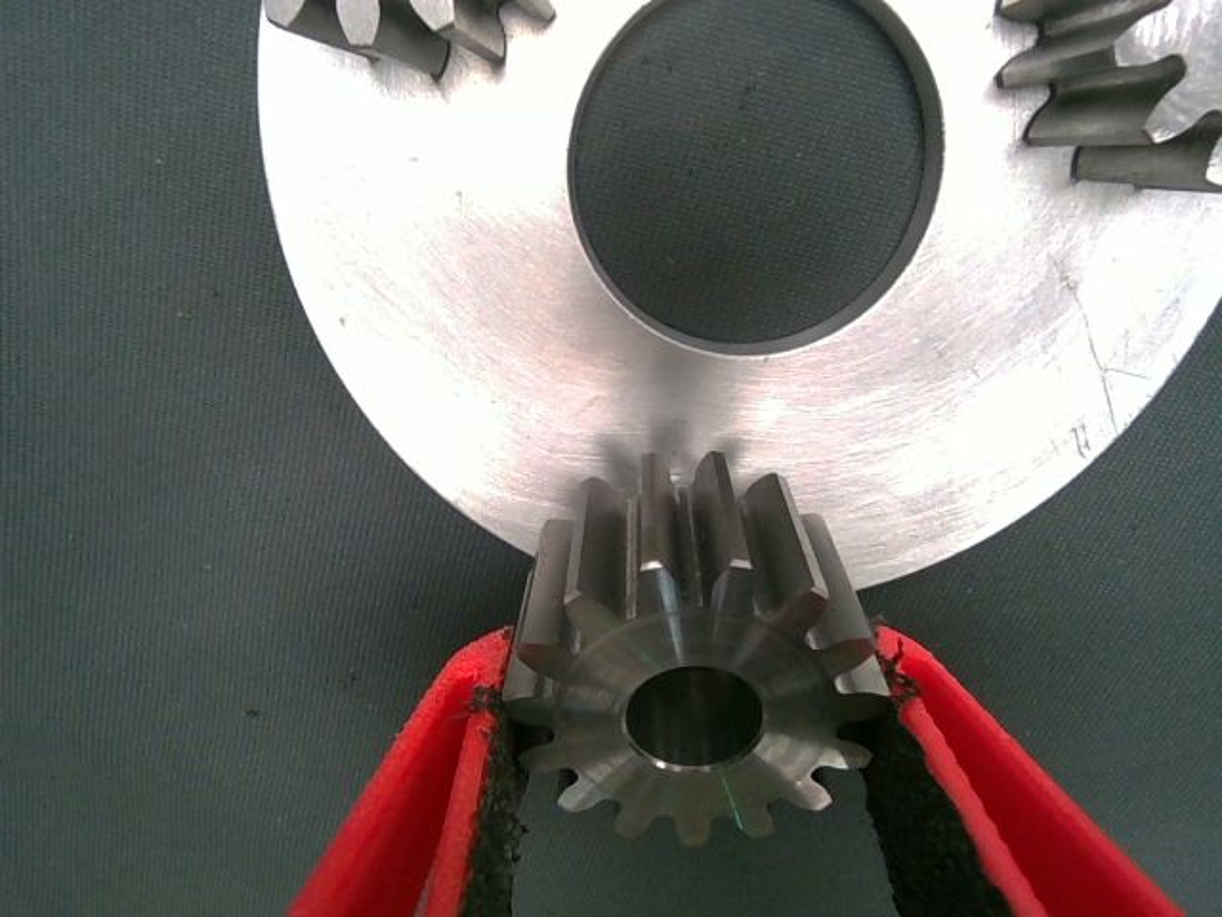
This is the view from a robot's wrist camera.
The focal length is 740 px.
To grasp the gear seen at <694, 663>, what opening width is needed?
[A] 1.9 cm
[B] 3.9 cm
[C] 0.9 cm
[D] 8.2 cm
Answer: B
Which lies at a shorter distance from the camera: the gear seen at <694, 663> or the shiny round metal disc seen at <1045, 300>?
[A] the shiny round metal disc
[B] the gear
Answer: B
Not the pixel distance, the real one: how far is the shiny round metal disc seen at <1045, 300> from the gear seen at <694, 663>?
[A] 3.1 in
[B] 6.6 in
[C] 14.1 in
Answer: A
